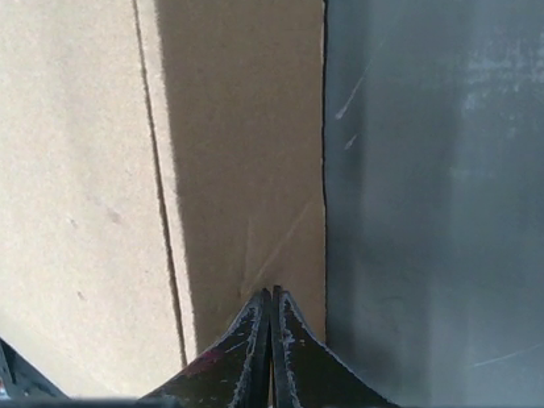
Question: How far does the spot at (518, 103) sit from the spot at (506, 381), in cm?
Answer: 7.8 centimetres.

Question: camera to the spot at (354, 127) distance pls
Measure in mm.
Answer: 154 millimetres.

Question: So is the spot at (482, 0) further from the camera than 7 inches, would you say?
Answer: No.

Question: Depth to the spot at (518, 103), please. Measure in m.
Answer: 0.121 metres.

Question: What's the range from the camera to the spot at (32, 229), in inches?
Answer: 7.9 inches.

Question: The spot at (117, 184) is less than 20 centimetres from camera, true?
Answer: Yes.

